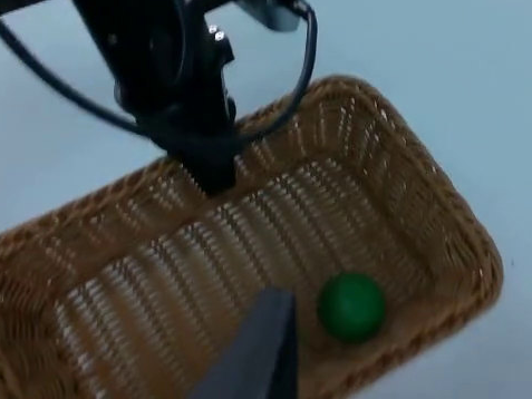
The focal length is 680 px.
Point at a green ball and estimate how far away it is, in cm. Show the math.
Pixel: (351, 299)
Opposite edges: (351, 273), (351, 342)
Apparent size = 342 − 273 = 69 px
True size ≈ 4.5 cm
Distance from the camera = focal length × true size / apparent size = 680 × 4.5 / 69 = 44.3 cm
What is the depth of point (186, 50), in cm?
37.7
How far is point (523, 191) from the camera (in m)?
0.622
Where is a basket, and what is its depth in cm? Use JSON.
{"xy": [116, 295], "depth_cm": 49.2}
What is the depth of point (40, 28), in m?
0.732
